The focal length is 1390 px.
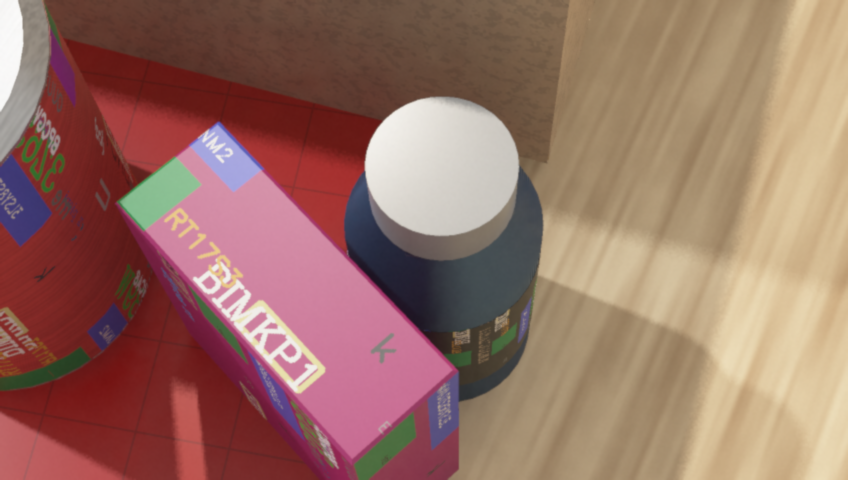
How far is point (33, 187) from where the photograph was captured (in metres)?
0.28

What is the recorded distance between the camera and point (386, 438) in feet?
0.87

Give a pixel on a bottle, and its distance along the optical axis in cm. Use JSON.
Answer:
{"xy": [451, 234], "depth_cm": 26.6}

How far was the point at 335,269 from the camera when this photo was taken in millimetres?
274

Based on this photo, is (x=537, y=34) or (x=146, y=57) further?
(x=146, y=57)

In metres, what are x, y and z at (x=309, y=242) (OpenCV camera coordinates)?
(-0.023, 0.001, 0.277)

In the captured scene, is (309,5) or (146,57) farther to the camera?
(146,57)

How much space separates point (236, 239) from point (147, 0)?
108mm

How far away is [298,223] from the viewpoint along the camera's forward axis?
27.8 centimetres

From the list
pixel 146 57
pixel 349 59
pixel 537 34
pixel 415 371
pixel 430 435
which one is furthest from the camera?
pixel 146 57

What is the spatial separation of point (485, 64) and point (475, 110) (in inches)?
2.51

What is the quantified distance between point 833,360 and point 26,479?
206 millimetres

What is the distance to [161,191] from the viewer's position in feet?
0.92

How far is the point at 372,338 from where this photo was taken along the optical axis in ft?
0.88

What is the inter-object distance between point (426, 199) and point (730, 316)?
0.12 m

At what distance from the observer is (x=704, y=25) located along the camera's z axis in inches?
15.42

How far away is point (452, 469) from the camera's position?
0.34m

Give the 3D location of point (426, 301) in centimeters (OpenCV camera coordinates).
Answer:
(0.1, 1.3, 28.8)
